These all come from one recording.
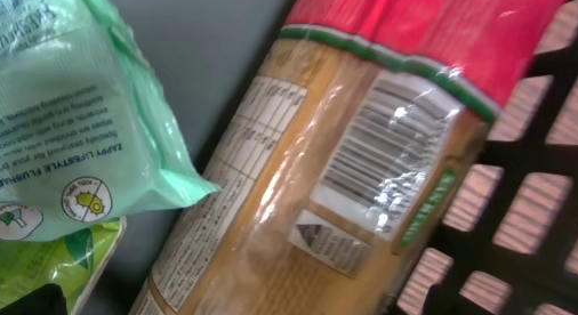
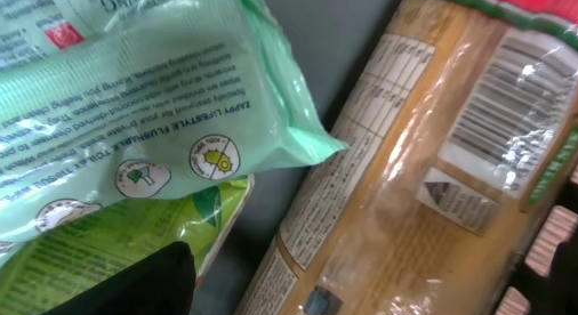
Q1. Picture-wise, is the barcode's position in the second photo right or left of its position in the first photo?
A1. right

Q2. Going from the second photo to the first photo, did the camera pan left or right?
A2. right

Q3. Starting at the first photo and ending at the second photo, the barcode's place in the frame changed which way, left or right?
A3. right

